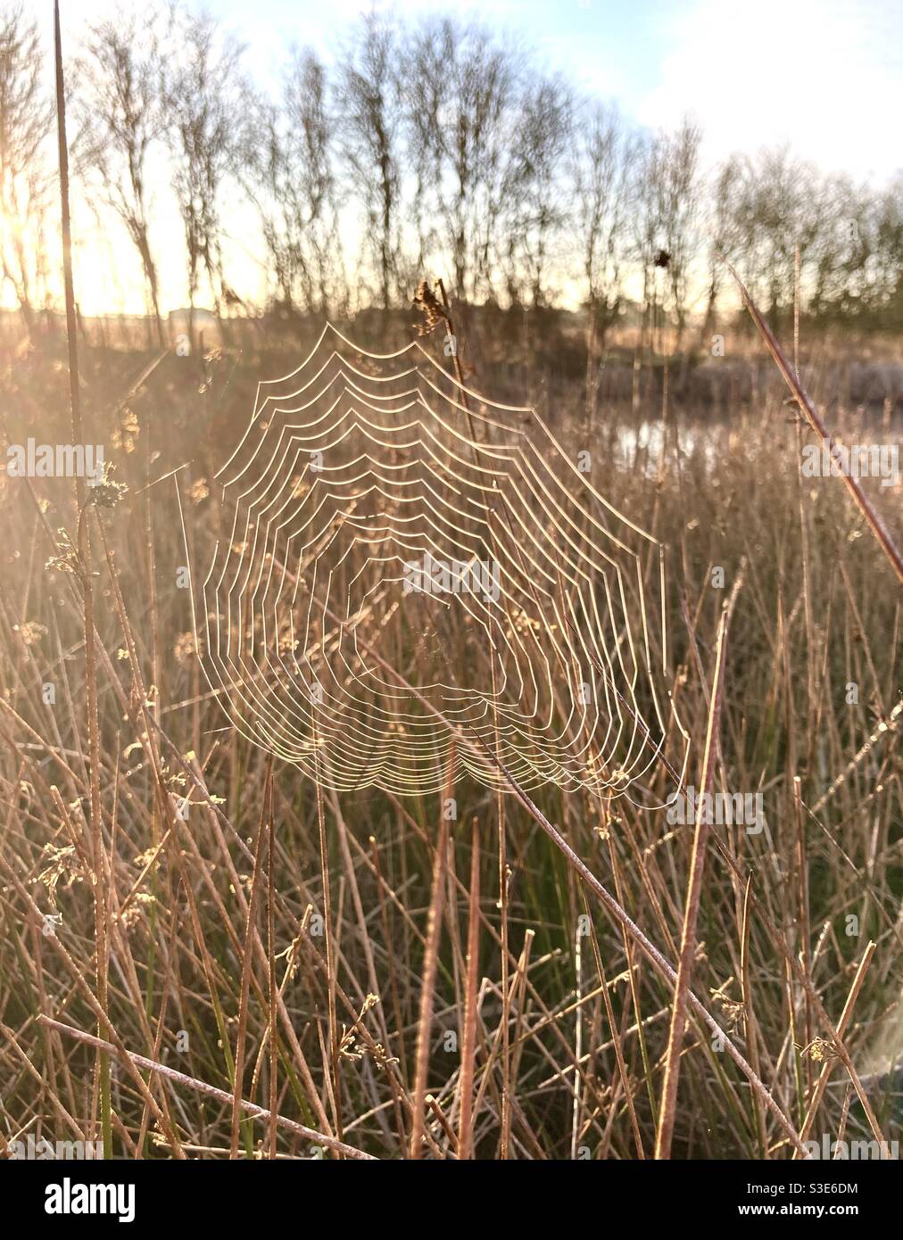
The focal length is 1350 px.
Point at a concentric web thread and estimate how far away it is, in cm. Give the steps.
Position in the image: (426, 589)
Opposite edges: (237, 448), (683, 753)
Apparent size = sqrt((683 - 237)**2 + (753 - 448)**2) = 540 px
Physical size ~ 28.0 cm
Distance from the camera = focal length * physical size / apparent size = 1350 * 28.0 / 540 = 70.0 cm
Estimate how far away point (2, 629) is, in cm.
60.6
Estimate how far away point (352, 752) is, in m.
0.66
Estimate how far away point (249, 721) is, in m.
0.65
